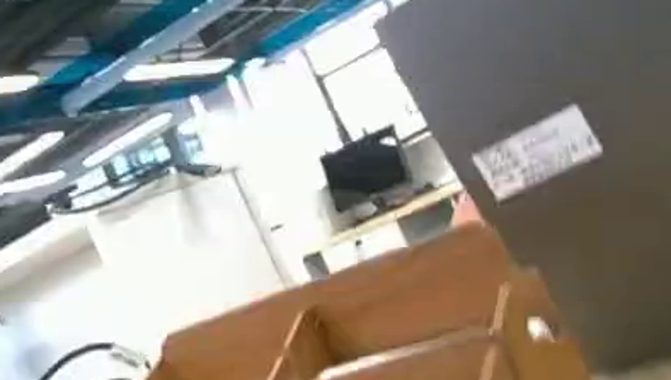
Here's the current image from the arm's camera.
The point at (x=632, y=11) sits 34.9 centimetres from the camera.
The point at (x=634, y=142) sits 37.2 centimetres from the camera.
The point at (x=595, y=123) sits 37.5 centimetres from the camera.
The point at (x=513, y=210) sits 40.8 centimetres from the camera.
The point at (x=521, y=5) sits 36.4 centimetres from the camera.
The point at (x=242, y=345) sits 34.1 centimetres from the camera.
